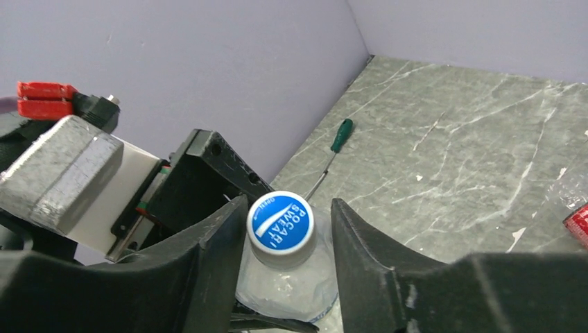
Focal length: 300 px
Estimate how far the round blue-white plastic cap at (280, 218) sits to the left or right of the gripper tips. I need it in millimetres. Leave out the unit. Positive means left.
2
